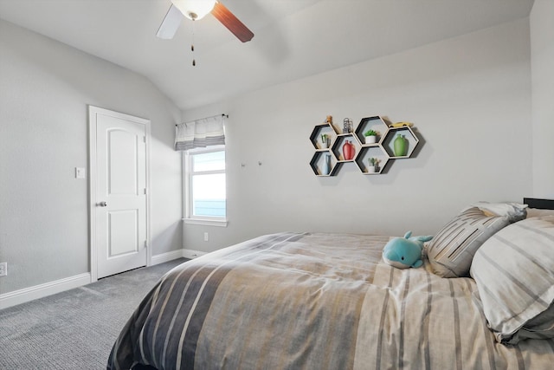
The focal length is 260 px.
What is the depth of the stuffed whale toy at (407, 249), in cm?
139.9
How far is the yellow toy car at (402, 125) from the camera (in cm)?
254.9
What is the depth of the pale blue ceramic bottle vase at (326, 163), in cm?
299.6
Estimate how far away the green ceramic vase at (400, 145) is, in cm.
255.7
